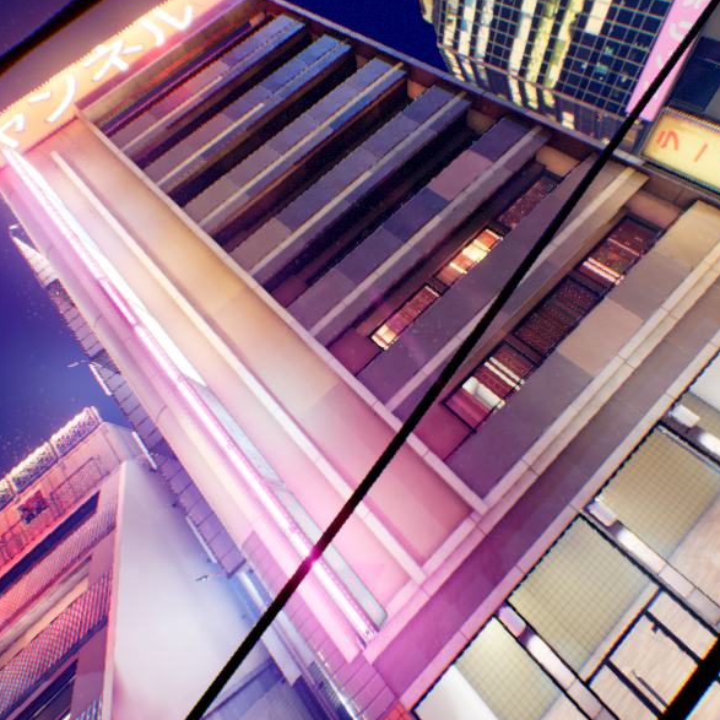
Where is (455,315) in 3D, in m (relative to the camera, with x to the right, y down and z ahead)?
(2.60, -1.20, 10.58)

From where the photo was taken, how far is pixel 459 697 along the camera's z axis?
11285 millimetres

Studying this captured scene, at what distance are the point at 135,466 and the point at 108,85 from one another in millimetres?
17012

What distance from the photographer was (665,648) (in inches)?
411

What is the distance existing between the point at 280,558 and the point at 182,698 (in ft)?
16.4

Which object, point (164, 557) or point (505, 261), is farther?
point (164, 557)

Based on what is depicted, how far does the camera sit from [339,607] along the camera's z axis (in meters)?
7.11

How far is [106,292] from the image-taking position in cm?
1119

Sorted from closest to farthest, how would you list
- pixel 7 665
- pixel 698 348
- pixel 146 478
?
pixel 698 348
pixel 7 665
pixel 146 478

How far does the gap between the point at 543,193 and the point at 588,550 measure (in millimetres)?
13002

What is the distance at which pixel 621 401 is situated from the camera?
9170 mm

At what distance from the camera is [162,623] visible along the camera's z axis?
37.4 feet

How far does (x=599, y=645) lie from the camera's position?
1313 cm

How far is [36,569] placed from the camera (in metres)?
14.6

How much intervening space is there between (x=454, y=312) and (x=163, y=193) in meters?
11.6

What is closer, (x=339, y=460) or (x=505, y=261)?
(x=339, y=460)

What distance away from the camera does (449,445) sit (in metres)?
10.6

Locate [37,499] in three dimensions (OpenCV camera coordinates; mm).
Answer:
(-15003, 6495, 18521)

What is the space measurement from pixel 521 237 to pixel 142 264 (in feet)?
40.9

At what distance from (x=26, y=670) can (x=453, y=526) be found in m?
12.4

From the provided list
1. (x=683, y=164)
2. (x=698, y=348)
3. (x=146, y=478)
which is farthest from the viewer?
(x=146, y=478)

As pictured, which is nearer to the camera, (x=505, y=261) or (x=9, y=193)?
(x=505, y=261)

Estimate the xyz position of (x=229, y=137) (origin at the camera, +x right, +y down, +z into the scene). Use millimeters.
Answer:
(-5052, -8670, 15292)
